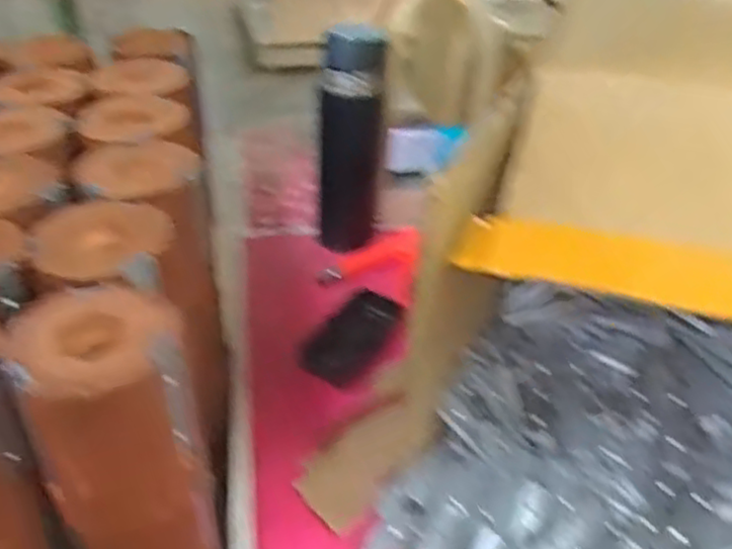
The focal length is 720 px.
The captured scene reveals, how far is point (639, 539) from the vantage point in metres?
0.508

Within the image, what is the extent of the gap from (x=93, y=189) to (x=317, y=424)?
0.262 meters

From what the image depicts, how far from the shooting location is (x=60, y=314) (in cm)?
34.2

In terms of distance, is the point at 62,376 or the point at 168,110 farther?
the point at 168,110

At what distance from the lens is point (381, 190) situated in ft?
2.696

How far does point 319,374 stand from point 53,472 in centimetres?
31.6

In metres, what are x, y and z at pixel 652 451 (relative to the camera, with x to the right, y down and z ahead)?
(0.220, 0.136, 0.561)

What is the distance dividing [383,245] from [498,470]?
32.7 centimetres

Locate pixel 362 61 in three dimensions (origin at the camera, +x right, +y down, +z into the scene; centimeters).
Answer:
(-0.3, -20.4, 68.8)

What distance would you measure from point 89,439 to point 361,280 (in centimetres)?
44.2

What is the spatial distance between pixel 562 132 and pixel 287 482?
317mm

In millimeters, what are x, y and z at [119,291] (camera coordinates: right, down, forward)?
(-122, 9, 355)

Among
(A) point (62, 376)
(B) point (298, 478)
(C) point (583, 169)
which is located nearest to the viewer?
(A) point (62, 376)

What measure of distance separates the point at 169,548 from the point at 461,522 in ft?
0.670

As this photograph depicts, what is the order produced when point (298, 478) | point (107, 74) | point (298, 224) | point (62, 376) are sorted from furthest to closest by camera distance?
point (298, 224) > point (107, 74) > point (298, 478) > point (62, 376)

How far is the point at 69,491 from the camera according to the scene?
0.336 metres

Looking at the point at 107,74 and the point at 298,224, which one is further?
the point at 298,224

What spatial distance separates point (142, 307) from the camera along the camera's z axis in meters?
0.346

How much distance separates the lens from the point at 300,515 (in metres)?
0.521

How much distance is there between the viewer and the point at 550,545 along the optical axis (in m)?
0.475

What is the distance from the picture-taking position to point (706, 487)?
0.546 meters

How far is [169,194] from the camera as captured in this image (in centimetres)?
44.4

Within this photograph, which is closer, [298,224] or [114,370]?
[114,370]
